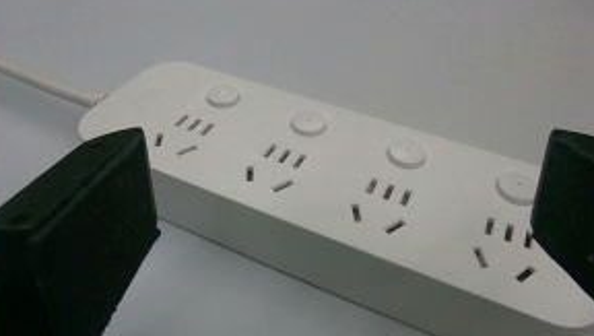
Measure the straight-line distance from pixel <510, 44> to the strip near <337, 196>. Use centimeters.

21.6

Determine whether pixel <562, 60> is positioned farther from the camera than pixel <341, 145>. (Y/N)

Y

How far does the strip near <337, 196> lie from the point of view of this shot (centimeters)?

16.0

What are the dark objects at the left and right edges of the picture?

The gripper's fingers

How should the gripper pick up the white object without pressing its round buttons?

Grip it by its long sides

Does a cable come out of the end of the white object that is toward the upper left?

Yes, a pale cable

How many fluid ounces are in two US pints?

32 fluid ounces

